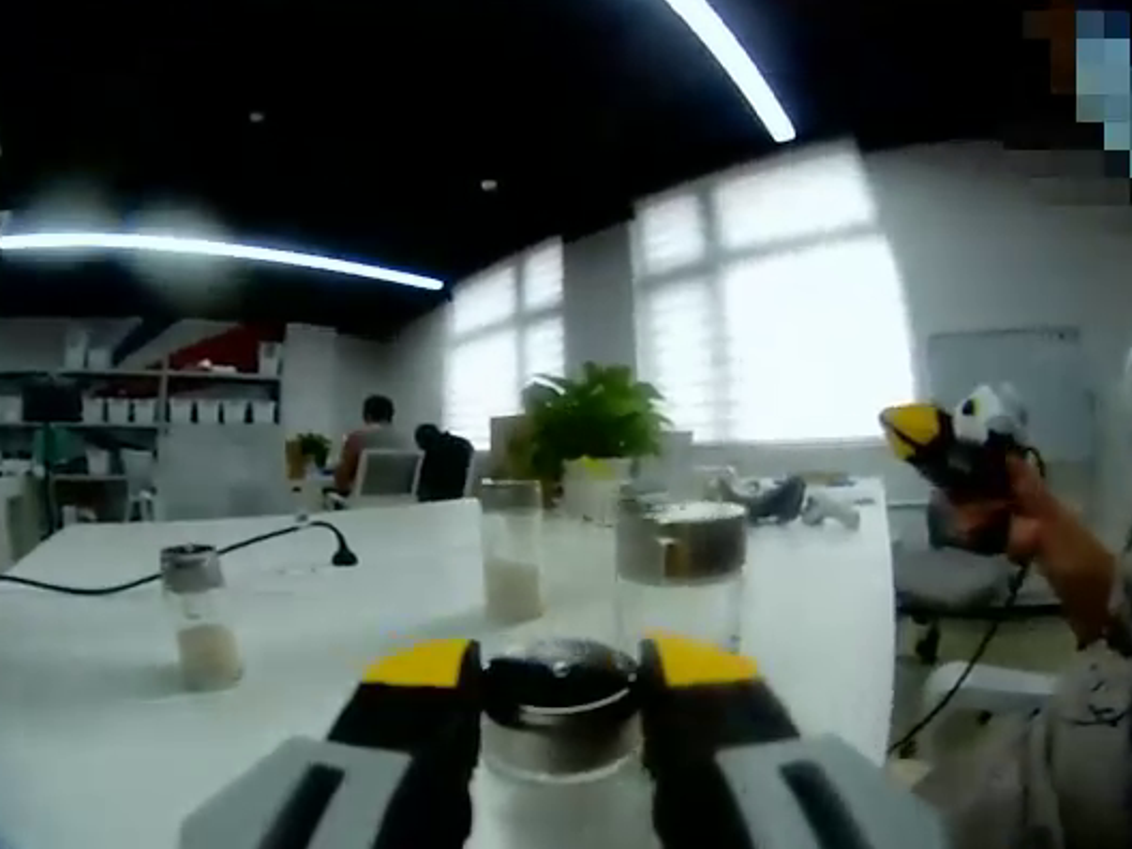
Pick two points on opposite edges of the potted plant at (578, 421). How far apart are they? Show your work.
Actual size ≈ 32.4 cm
Opposite edges: (531, 382), (630, 464)
Size in pixels = √((630 − 531)² + (464 − 382)²) = 129 px
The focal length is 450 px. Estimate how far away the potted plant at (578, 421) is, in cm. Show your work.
Depth = focal length × actual size ÷ size in pixels = 450 × 32.4 ÷ 129 = 113.0 cm
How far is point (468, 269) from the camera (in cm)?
429.1
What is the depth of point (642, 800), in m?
0.141
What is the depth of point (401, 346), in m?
5.210
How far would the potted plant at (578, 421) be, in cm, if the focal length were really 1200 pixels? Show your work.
Depth = focal length × actual size ÷ size in pixels = 1200 × 32.4 ÷ 129 = 301.4 cm
